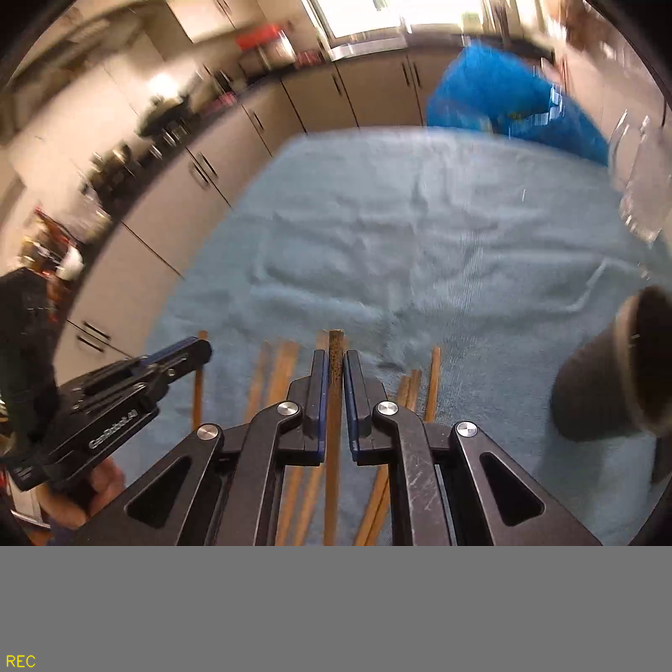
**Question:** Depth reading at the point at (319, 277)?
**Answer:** 249 mm

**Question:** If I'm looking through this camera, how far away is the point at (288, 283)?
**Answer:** 258 mm

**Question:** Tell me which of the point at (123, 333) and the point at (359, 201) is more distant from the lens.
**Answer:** The point at (123, 333)

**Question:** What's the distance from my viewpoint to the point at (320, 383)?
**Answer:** 91 mm

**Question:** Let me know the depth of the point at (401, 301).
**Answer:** 209 mm

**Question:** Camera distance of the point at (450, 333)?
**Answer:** 180 mm

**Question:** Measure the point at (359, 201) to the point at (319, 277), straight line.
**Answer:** 110 mm

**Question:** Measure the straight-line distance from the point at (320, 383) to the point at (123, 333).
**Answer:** 988 mm

